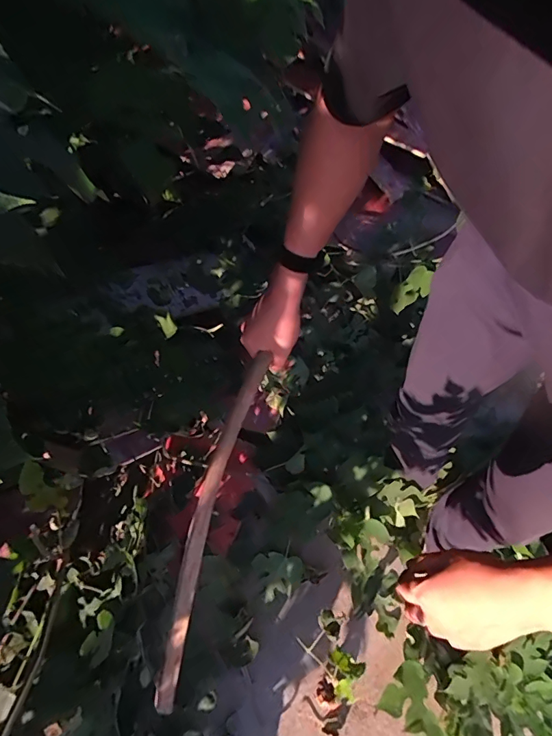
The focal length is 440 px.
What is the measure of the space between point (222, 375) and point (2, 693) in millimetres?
751

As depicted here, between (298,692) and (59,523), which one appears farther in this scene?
(298,692)

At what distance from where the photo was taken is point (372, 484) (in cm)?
107.8

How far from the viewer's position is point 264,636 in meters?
1.009

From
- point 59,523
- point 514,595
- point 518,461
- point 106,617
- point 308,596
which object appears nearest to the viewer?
point 514,595

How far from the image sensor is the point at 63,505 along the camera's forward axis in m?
0.789

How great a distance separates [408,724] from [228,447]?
0.743m

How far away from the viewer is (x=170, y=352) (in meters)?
1.057

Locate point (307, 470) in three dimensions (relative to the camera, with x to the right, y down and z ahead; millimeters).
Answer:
(78, 252, 1087)

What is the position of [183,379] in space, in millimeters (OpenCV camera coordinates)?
(-230, 28, 1092)

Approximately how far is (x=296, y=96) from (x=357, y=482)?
1510 mm

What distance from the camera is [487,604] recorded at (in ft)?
1.361

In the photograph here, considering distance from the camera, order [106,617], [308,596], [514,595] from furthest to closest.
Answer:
[308,596]
[106,617]
[514,595]

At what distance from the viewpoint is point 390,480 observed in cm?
106.3

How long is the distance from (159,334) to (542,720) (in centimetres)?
117.8

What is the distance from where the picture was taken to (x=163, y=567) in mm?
1048

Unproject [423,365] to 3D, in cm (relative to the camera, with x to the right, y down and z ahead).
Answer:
(24.2, -0.4, 72.4)

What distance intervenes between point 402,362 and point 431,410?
659 millimetres

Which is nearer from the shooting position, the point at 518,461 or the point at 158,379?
the point at 518,461

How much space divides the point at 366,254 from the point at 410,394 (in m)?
0.848

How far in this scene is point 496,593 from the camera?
1.342ft

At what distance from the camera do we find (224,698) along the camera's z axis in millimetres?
937
